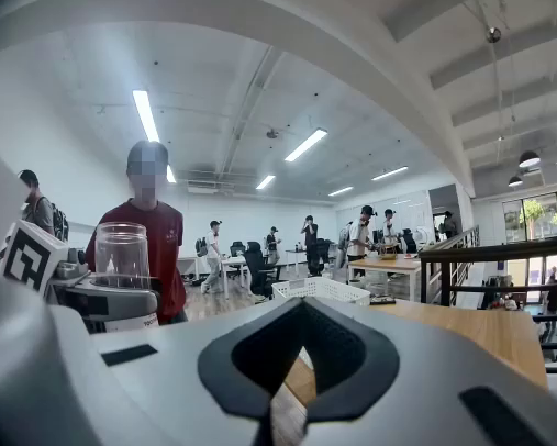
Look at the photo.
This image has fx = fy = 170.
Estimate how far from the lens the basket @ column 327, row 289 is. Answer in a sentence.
The camera depth at the basket @ column 327, row 289 is 0.70 m.
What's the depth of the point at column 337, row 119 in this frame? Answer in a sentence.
The point at column 337, row 119 is at a depth of 2.97 m.
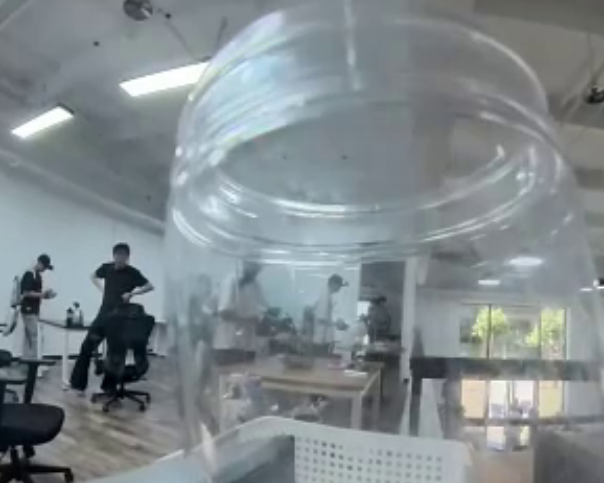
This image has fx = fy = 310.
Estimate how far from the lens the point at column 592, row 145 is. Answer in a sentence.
The camera depth at the point at column 592, row 145 is 3.00 m.
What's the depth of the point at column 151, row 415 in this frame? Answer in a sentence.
The point at column 151, row 415 is at a depth of 3.01 m.
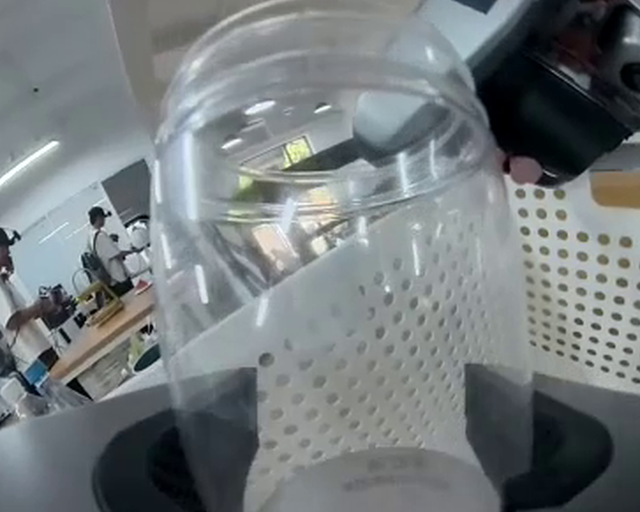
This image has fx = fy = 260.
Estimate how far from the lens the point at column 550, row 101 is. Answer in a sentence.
The camera depth at the point at column 550, row 101 is 0.07 m.
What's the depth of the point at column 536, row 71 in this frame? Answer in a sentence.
The point at column 536, row 71 is at a depth of 0.07 m.
